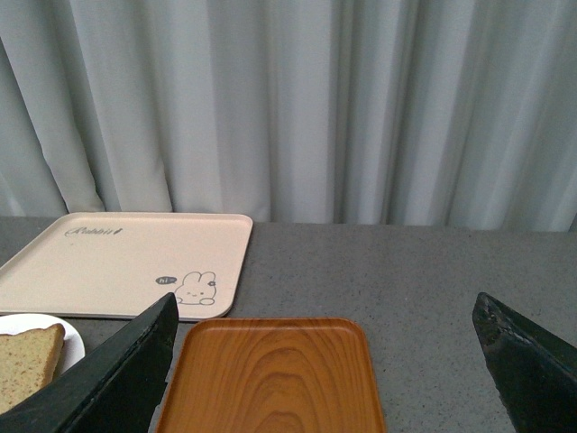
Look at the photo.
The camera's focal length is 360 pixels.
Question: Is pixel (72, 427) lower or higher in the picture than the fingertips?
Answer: lower

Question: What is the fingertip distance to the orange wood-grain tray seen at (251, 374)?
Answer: around 33.6 cm

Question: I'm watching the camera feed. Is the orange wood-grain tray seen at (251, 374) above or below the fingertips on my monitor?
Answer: below

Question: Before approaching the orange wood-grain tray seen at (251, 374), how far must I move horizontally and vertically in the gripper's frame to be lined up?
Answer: left 5.0 cm / down 27.7 cm

